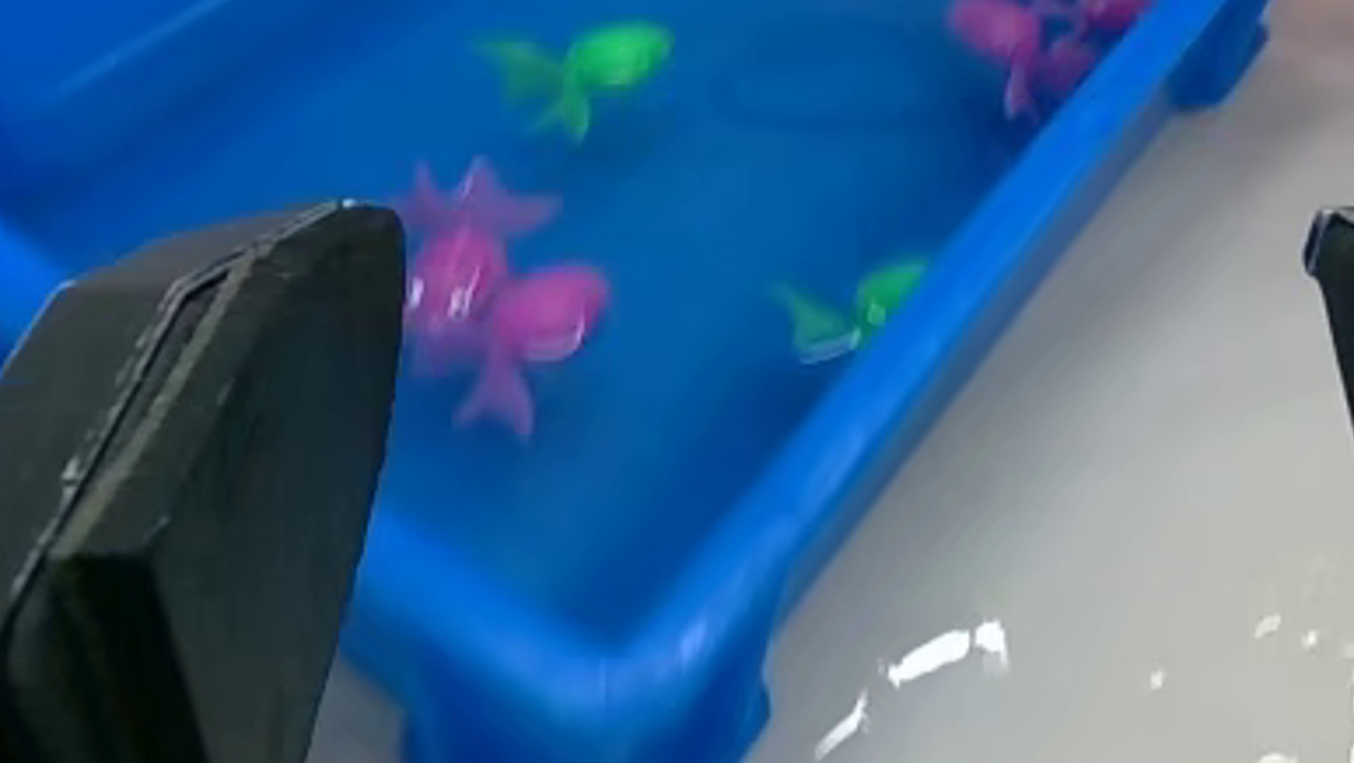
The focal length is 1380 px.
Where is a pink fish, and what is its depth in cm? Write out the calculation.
Position in the image: (544, 313)
Edges: (480, 419), (570, 268)
Size in pixels = √((570 − 480)² + (419 − 268)²) = 176 px
Actual size ≈ 3.4 cm
Depth = focal length × actual size ÷ size in pixels = 1380 × 3.4 ÷ 176 = 26.7 cm
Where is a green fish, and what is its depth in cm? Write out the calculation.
Position in the image: (614, 57)
Edges: (575, 39), (587, 133)
Size in pixels = √((587 − 575)² + (133 − 39)²) = 95 px
Actual size ≈ 2.0 cm
Depth = focal length × actual size ÷ size in pixels = 1380 × 2.0 ÷ 95 = 29.1 cm
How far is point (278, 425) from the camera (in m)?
0.071
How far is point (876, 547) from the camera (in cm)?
25.5
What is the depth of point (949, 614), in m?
0.250
